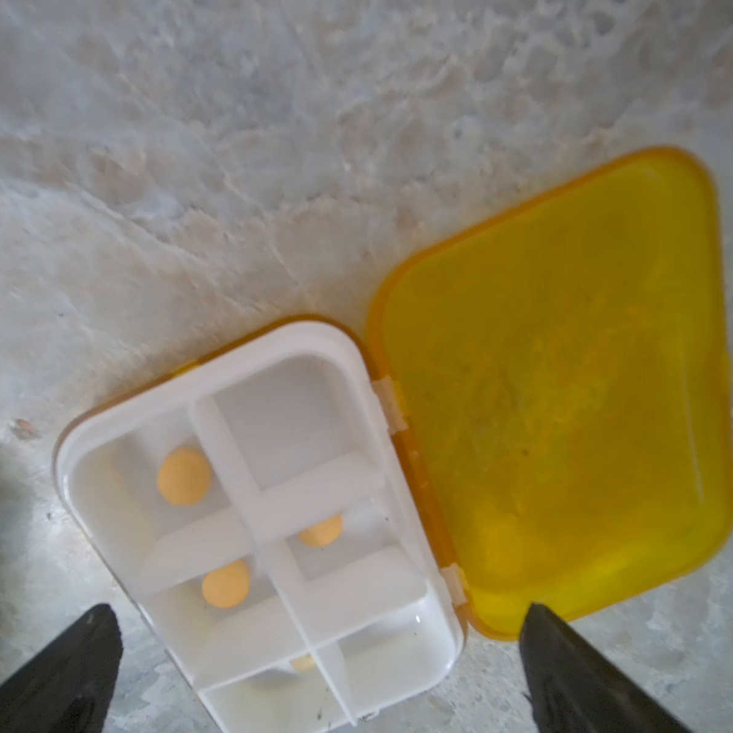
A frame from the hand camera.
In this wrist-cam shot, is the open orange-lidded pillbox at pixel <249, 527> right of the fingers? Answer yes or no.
No.
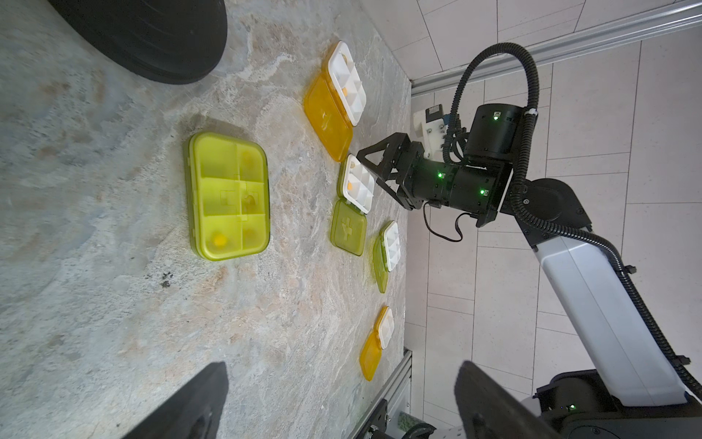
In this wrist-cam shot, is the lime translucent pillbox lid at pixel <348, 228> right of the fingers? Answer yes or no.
Yes.
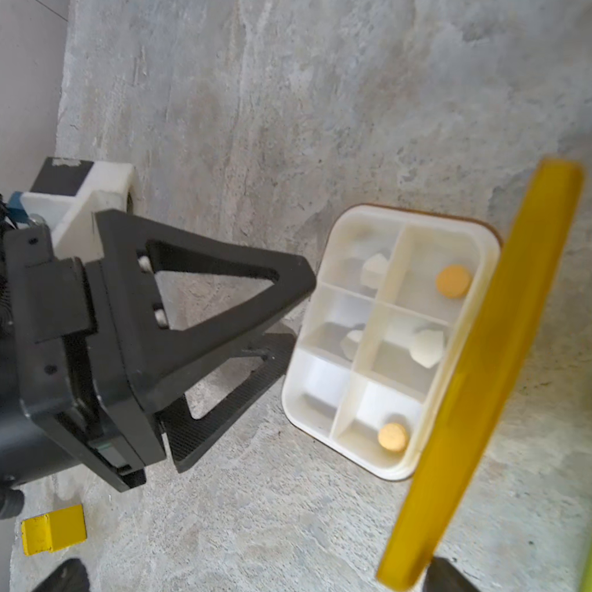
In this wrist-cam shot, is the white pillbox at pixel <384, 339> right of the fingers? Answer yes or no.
Yes.
